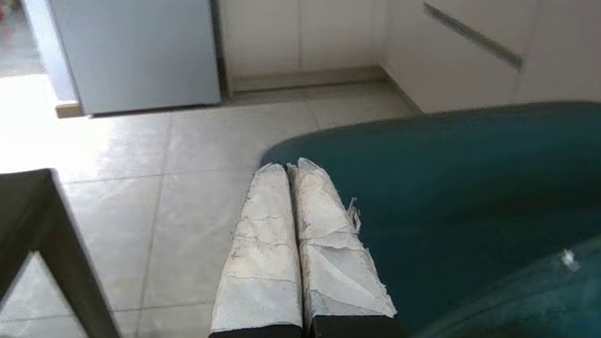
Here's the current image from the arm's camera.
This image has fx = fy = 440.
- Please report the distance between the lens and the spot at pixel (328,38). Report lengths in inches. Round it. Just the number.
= 79
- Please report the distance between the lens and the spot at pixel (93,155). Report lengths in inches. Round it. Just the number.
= 65
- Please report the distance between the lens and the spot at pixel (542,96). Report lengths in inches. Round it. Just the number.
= 41
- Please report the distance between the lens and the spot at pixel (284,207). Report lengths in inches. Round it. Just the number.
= 5
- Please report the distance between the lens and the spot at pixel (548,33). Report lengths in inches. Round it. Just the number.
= 40
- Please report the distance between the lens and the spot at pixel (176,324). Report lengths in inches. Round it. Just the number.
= 39
